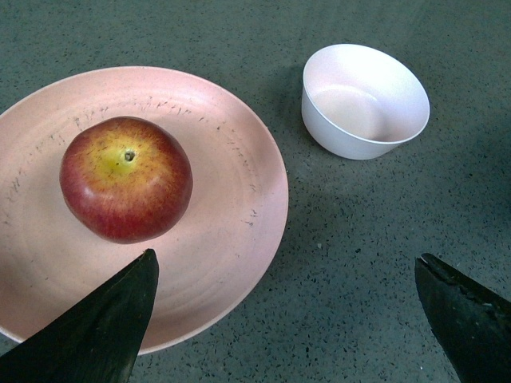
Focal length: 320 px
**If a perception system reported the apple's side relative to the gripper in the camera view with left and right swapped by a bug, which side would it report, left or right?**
right

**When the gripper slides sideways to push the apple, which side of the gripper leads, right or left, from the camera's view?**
left

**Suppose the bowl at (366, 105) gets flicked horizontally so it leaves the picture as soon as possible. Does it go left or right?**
right

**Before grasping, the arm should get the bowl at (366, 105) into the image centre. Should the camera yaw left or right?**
right

